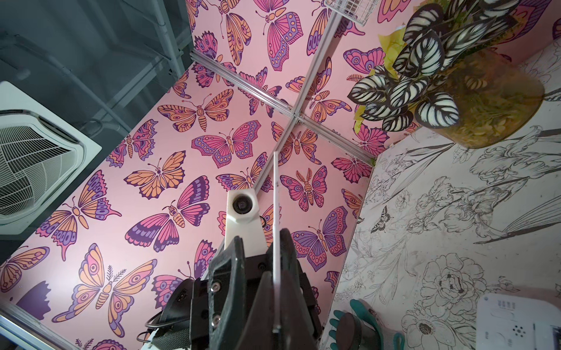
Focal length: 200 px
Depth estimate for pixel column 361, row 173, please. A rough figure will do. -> 35 inches.
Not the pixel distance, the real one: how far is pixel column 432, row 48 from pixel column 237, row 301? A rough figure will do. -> 14 inches.
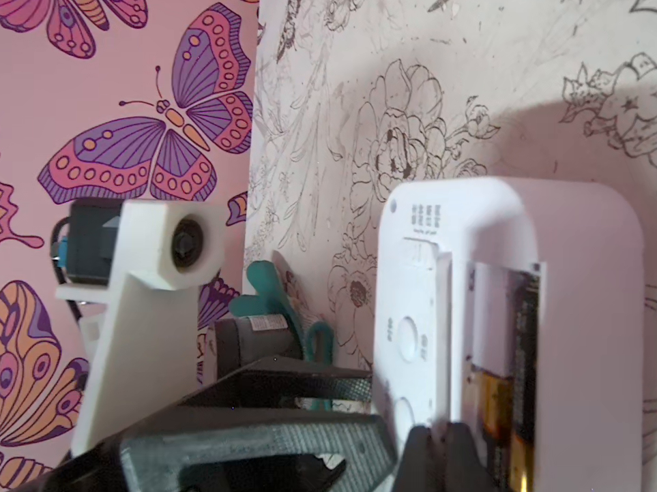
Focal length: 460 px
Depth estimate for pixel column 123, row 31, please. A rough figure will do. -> 24 inches.
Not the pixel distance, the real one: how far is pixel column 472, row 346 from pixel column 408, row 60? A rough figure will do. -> 7 inches.
